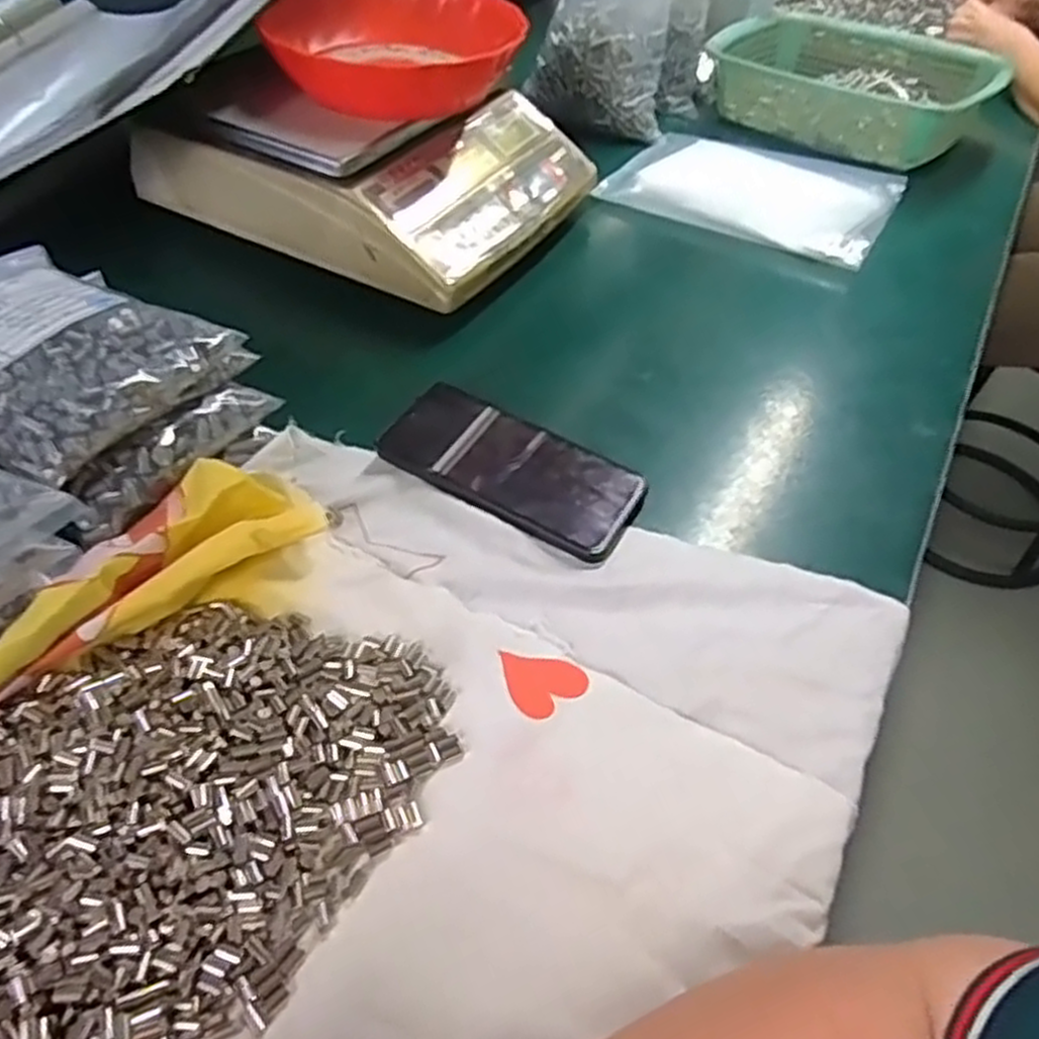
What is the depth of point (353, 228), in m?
0.657
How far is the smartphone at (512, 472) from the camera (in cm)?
50.3
